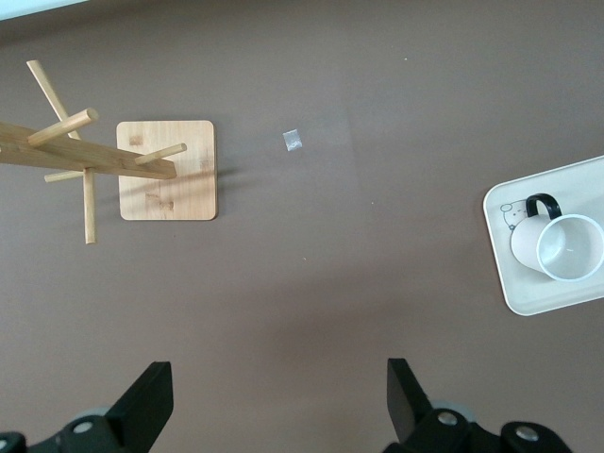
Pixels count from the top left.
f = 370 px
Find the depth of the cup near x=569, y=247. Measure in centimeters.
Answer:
Depth: 55.7 centimeters.
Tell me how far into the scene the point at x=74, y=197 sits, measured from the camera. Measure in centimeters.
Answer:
The point at x=74, y=197 sits about 61.4 centimeters away.
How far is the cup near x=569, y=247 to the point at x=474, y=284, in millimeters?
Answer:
Around 149 millimeters, point to point.
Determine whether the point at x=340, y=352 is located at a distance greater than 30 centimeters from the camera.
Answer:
Yes.
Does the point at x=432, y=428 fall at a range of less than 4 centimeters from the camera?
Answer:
No.
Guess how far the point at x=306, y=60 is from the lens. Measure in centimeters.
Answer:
It's about 57.7 centimeters away.
